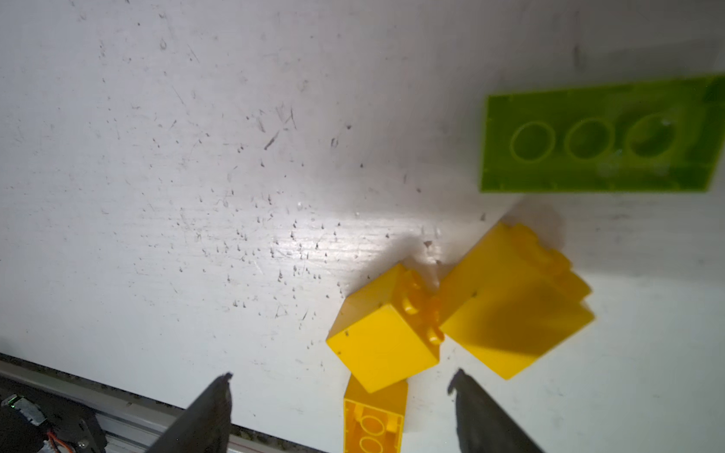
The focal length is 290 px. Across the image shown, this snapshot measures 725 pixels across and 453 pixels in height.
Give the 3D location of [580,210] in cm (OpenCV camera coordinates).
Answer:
(8.3, -0.6, 11.6)

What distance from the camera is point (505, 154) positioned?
0.347 ft

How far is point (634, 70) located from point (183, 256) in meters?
0.23

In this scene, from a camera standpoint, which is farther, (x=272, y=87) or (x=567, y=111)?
(x=272, y=87)

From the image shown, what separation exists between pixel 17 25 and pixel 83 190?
3.48 inches

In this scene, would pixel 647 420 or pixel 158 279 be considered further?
pixel 158 279

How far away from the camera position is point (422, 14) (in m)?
0.10

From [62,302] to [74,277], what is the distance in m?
0.04

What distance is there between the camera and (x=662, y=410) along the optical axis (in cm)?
13.7

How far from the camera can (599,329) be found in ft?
0.43

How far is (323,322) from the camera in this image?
169 millimetres

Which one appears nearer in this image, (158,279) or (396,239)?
(396,239)

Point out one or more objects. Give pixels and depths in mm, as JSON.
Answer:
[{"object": "loose green lego", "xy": [603, 136], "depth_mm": 97}]

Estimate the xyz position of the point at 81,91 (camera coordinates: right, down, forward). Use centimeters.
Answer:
(-15.8, -7.1, 15.3)

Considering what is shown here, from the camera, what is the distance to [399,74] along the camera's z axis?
0.373 feet

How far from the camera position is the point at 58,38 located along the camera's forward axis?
0.14 meters

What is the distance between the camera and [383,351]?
0.12 m
